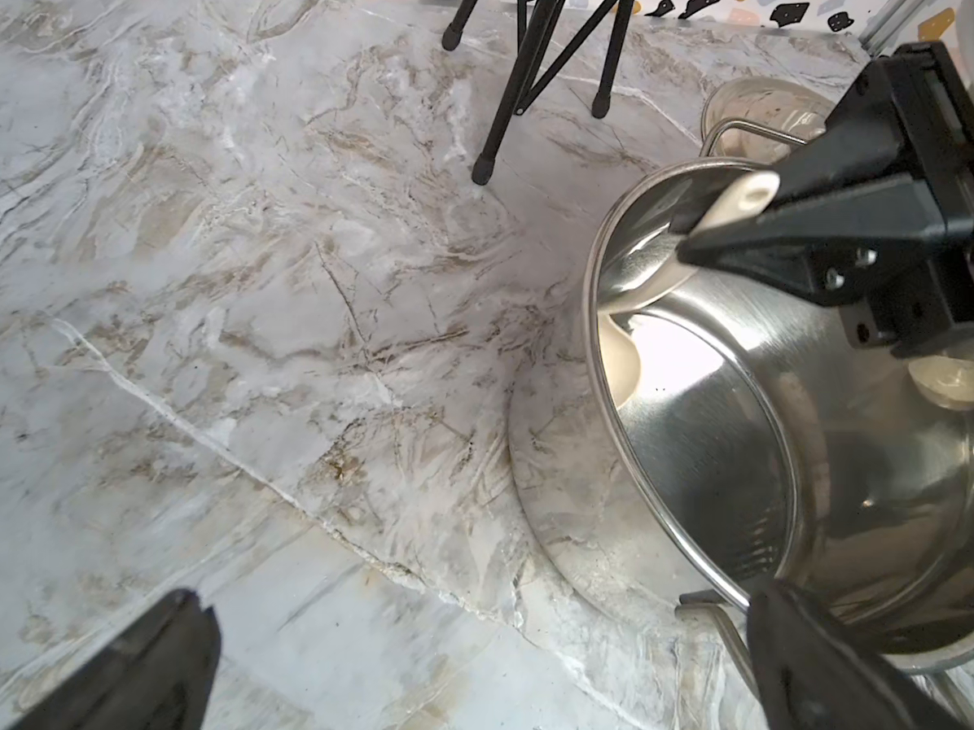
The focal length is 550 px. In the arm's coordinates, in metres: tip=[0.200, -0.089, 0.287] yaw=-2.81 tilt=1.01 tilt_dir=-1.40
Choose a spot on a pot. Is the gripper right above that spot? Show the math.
Pot: at (811, 471)
Where the gripper would land: (367, 629)
Error right in the picture ≈ 0.330 m
Error up in the picture ≈ 0.100 m
Picture right, in the arm's axes = (cos(yaw), sin(yaw)) = (cos(-2.81), sin(-2.81)) = (-0.946, -0.326)
Picture up, in the arm's axes = (-sin(yaw), cos(yaw)) = (0.326, -0.946)
Move = error right · picture right + error up · picture up = 0.330 · (-0.946, -0.326) + 0.100 · (0.326, -0.946) = (-0.280, -0.202) m
Target = tip + move = (0.200, -0.089) + (-0.280, -0.202) = (-0.080, -0.291) m
Length of the move = √((-0.280)² + (-0.202)²) = 0.345 m
Lined up (within 0.02 m)? 0.345 ≥ 0.02, so no
